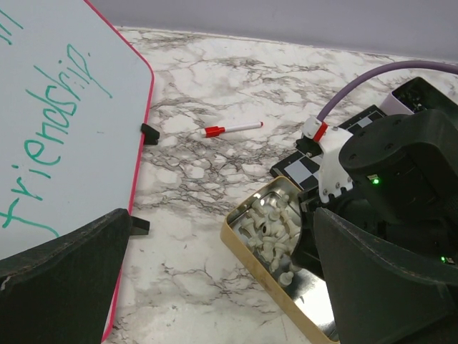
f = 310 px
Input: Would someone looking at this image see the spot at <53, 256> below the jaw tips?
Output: Yes.
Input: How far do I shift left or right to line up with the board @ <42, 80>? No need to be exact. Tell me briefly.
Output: It's 20 cm left.
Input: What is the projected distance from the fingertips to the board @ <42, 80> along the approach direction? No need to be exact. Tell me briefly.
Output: Around 21 cm to go.
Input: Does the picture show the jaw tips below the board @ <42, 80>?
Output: Yes.
